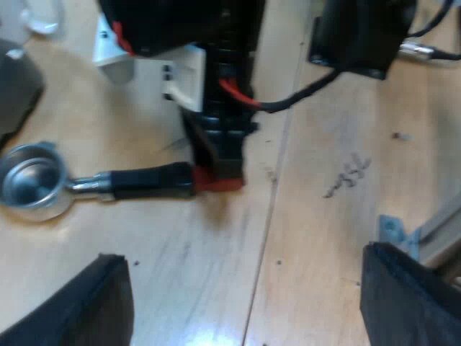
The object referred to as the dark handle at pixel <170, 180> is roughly 6.8 cm long.
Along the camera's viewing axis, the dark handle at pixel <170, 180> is 37.9 cm out.
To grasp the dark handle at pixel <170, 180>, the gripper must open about 2.5 cm.
